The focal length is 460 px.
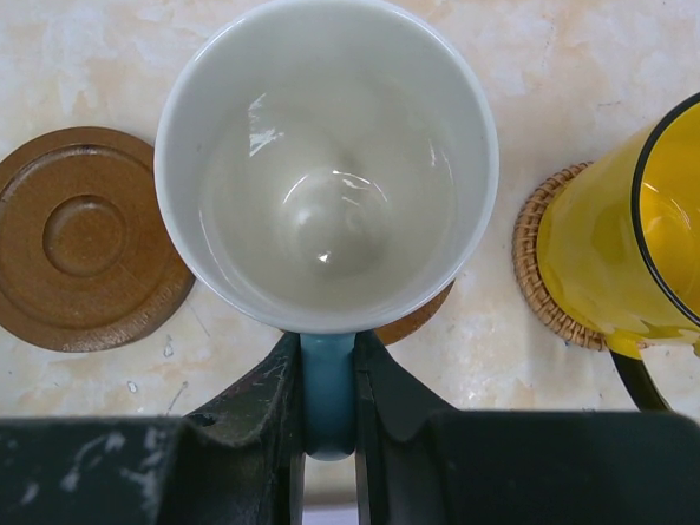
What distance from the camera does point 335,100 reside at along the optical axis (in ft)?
0.44

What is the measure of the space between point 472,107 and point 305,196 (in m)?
0.06

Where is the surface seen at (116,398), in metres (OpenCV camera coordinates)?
(-0.112, 0.065, 0.217)

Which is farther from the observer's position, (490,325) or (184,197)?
(490,325)

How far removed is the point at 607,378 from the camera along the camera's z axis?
0.23 meters

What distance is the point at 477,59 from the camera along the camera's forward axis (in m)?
0.25

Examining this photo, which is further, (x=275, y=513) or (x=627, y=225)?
(x=627, y=225)

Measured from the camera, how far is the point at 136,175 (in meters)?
0.22

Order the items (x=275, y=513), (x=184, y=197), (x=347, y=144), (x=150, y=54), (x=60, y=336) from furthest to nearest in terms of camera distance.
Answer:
(x=150, y=54) → (x=60, y=336) → (x=347, y=144) → (x=184, y=197) → (x=275, y=513)

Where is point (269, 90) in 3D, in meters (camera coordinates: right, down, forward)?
(-0.022, -0.048, 0.129)

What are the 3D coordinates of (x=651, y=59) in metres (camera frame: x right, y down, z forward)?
(0.163, -0.110, 0.252)

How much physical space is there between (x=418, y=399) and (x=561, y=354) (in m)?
0.17

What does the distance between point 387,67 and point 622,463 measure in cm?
11.4

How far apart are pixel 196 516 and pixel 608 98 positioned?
0.921 ft

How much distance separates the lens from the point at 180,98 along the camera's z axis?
11.0 cm

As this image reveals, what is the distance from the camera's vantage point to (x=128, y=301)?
214mm

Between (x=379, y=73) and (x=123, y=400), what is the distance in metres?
0.19

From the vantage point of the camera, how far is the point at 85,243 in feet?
0.72

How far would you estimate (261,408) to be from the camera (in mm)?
82

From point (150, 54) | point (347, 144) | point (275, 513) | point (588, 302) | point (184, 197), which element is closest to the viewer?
point (275, 513)

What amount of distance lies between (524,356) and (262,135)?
167 mm

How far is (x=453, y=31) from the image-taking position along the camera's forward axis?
0.818 feet

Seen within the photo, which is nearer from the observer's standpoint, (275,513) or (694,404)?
(275,513)
